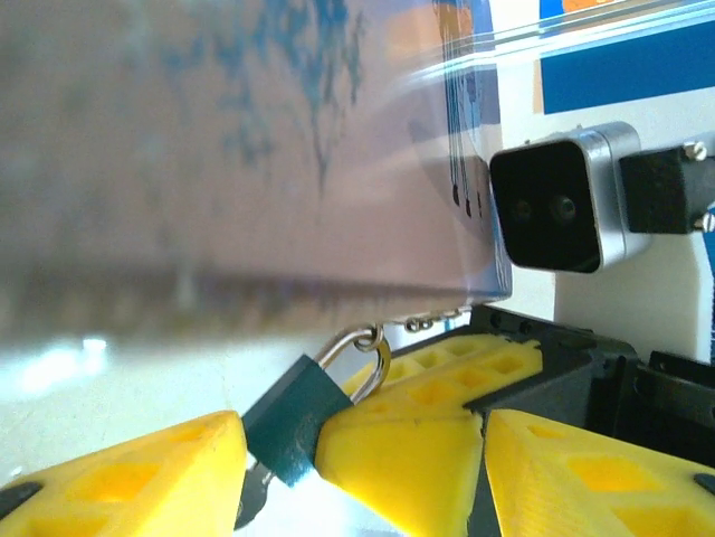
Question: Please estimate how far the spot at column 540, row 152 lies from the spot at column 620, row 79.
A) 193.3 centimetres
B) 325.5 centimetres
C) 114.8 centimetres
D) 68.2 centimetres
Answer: D)

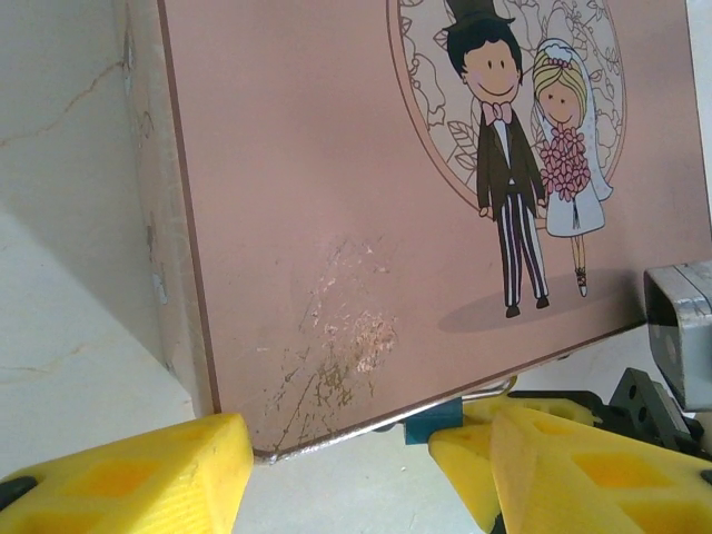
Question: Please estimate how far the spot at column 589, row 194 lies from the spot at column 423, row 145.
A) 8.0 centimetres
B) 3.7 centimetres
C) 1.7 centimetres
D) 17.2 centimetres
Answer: A)

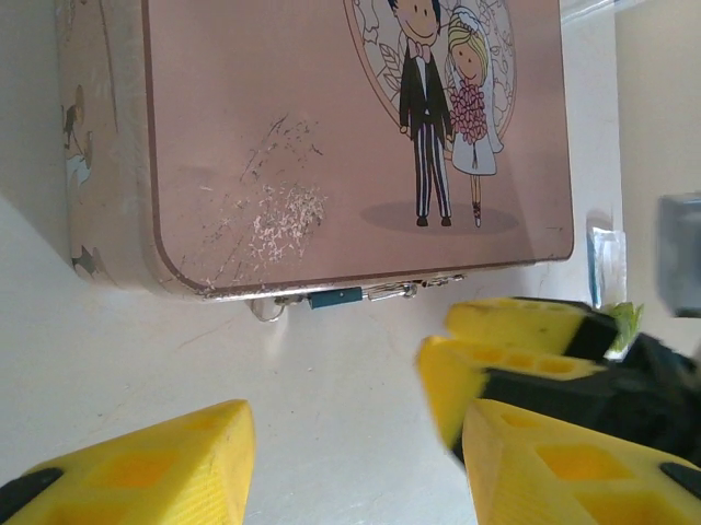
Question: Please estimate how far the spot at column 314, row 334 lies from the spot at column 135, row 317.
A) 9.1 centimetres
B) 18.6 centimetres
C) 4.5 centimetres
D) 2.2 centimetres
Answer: A)

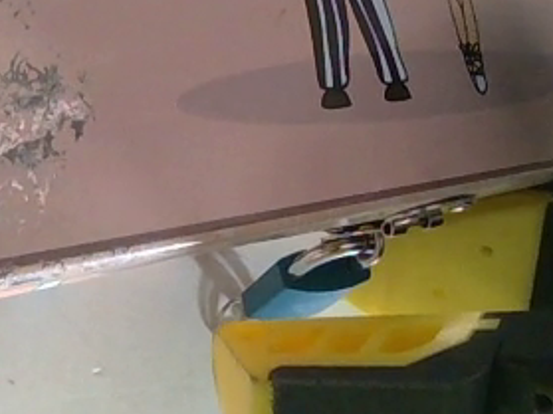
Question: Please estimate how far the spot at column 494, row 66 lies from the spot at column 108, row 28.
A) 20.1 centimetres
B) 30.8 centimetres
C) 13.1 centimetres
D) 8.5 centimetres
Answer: D)

